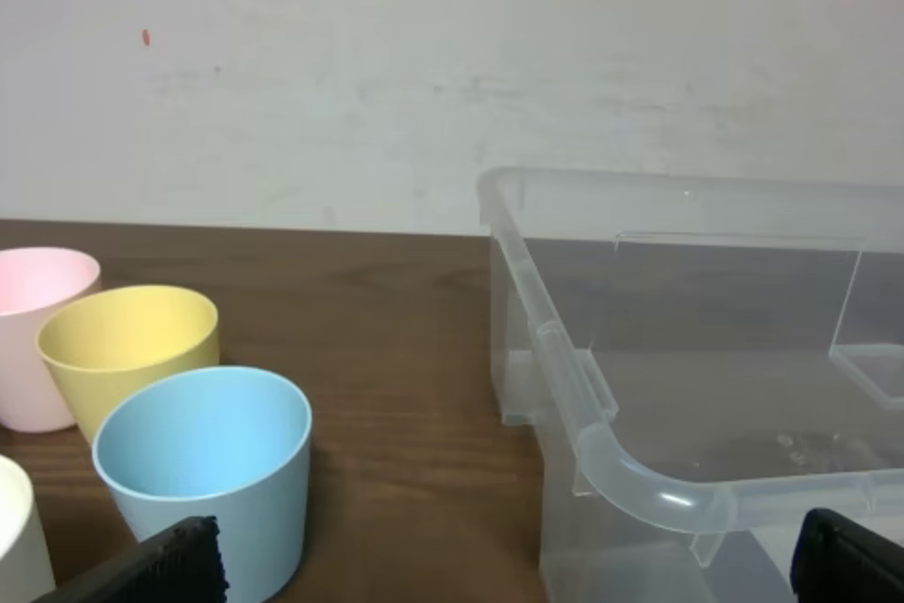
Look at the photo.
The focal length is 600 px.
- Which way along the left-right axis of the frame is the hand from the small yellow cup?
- Right
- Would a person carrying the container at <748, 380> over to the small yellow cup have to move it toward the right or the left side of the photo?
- Left
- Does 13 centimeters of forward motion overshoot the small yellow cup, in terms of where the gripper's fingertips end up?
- No
